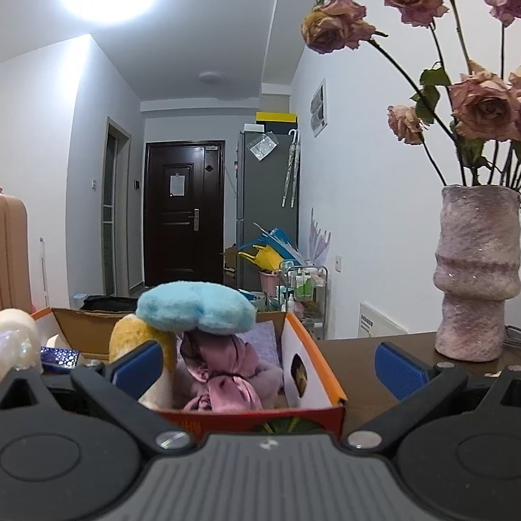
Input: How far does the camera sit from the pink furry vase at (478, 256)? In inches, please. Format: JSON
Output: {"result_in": 14.1}
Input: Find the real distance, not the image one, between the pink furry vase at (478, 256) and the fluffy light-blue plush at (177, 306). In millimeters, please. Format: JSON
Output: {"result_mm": 359}
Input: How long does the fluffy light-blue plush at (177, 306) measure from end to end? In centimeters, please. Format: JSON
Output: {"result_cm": 9.1}
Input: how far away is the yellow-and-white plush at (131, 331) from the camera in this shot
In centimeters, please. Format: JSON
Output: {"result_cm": 24.0}
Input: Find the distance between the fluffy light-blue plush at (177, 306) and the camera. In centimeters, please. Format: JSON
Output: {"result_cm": 22.6}
